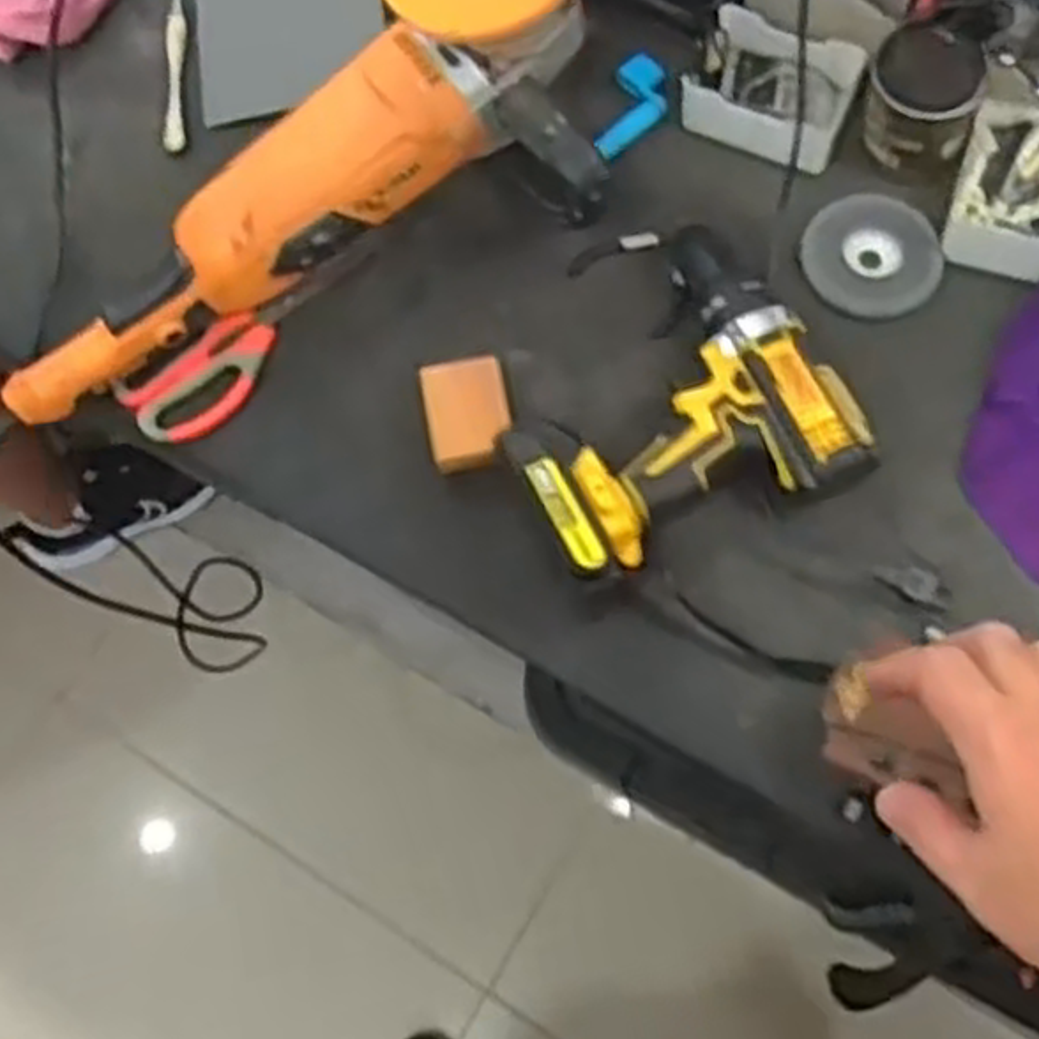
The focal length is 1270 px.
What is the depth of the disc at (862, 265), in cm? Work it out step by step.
Edges: (798, 256), (943, 256)
Real size ≈ 9.7 cm
Apparent size = 943 - 798 = 145 px
Distance from the camera = focal length · real size / apparent size = 1270 · 9.7 / 145 = 85.0 cm
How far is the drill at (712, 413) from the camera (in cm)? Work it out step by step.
Edges: (520, 477), (798, 318)
Real size ≈ 19.8 cm
Apparent size = √((798 - 520)² + (477 - 318)²) = 320 px
Distance from the camera = focal length · real size / apparent size = 1270 · 19.8 / 320 = 78.6 cm
